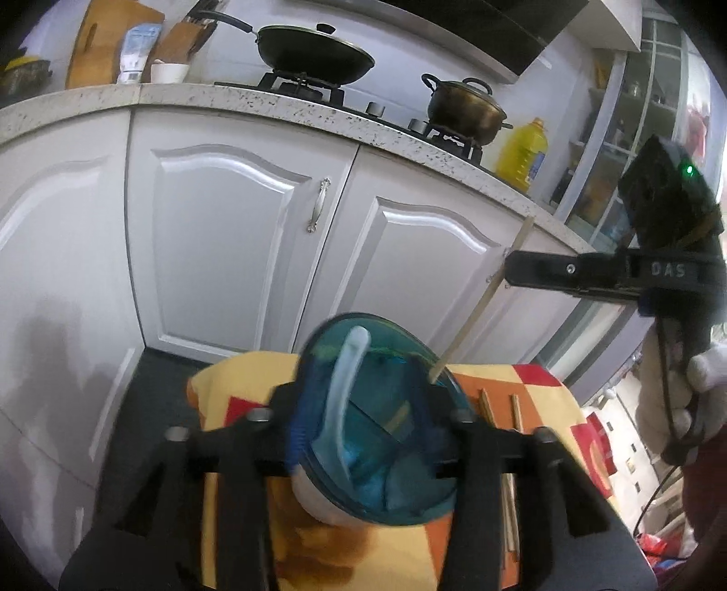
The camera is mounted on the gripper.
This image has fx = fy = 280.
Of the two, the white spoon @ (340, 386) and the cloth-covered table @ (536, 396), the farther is the cloth-covered table.
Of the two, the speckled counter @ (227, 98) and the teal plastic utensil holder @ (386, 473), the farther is the speckled counter.
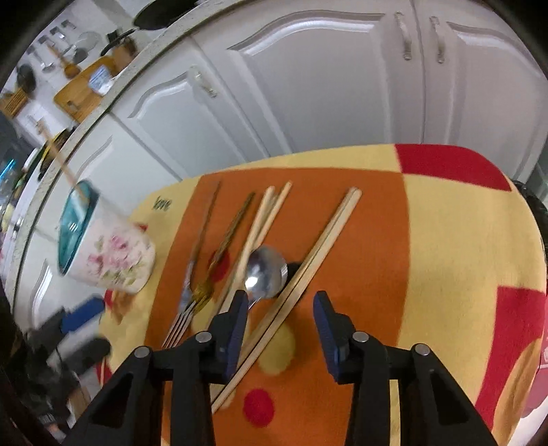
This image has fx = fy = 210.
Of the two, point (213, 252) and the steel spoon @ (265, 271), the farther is point (213, 252).
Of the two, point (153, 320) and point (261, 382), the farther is point (153, 320).
